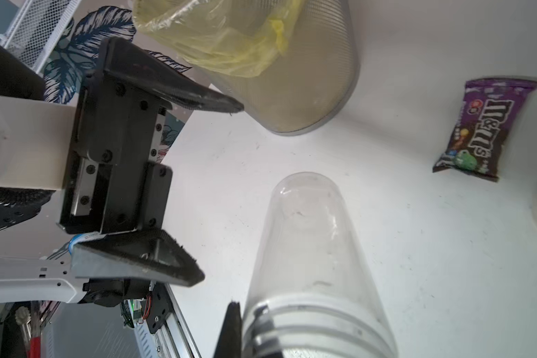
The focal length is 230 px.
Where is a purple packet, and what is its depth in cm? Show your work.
Pixel: (482, 128)
Edges: (467, 174), (505, 76)
Size in pixels = sqrt((505 - 467)**2 + (174 - 76)**2) = 105 px
Real size ~ 12.2 cm
Distance from the camera = focal length * real size / size in pixels = 230 * 12.2 / 105 = 26.7 cm
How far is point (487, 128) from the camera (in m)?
0.27
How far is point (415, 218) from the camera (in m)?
0.30
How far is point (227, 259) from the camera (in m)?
0.45
